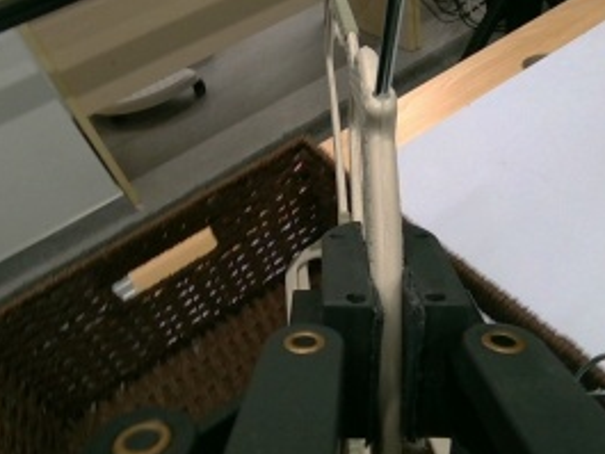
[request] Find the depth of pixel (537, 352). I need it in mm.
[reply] 67 millimetres from the camera.
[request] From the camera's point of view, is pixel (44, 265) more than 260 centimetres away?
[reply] no
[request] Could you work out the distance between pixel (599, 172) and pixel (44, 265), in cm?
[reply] 144 centimetres
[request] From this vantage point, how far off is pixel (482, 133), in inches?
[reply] Around 20 inches.
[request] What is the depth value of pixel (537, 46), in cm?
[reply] 63 centimetres or so.
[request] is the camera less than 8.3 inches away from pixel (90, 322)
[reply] no
